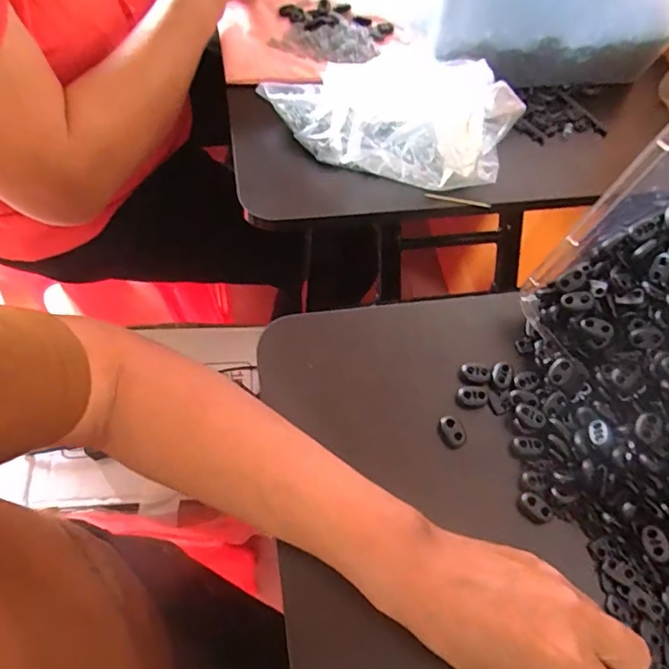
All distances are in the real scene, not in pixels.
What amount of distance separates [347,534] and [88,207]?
0.377 metres

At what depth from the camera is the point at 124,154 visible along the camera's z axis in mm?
471

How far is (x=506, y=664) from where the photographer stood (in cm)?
24.9

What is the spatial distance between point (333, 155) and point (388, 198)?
0.063 m

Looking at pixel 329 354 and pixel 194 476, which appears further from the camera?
pixel 329 354

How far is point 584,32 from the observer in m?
0.502

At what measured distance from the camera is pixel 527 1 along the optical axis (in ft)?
1.488

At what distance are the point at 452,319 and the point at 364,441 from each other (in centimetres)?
11.5

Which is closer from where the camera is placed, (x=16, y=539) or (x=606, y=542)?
(x=16, y=539)

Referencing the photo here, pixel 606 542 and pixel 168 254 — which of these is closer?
pixel 606 542

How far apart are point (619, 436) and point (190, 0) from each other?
511 mm

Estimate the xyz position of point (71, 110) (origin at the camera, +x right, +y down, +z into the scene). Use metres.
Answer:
(-0.215, -0.182, 0.416)

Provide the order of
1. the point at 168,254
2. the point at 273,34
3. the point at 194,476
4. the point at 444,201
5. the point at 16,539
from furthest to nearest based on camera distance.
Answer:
the point at 168,254 → the point at 273,34 → the point at 444,201 → the point at 194,476 → the point at 16,539

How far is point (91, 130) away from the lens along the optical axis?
0.436 m

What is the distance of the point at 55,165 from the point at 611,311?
1.465ft

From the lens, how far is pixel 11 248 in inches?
24.00

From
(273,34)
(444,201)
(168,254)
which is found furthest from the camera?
(168,254)

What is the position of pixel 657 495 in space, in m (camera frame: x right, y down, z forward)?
(0.206, 0.102, 0.324)

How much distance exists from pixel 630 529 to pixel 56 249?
2.113 ft

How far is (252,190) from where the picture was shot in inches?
17.81

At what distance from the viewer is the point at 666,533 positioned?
32.1 centimetres

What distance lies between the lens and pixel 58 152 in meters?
0.415

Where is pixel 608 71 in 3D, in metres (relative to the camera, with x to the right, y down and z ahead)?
(0.287, -0.275, 0.533)
